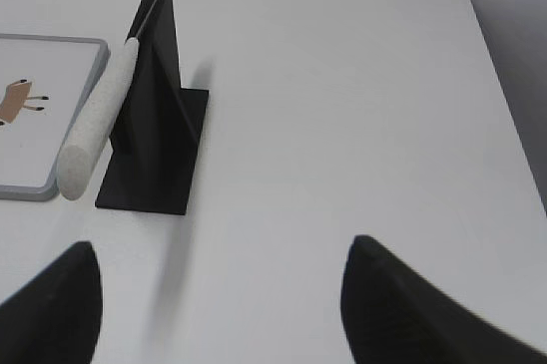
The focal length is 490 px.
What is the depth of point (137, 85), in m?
0.347
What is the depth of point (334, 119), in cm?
48.6
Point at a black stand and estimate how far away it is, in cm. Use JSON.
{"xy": [153, 156], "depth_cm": 41.2}
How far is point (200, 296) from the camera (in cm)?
37.1
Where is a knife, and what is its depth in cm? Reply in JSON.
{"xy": [99, 121], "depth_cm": 28.5}
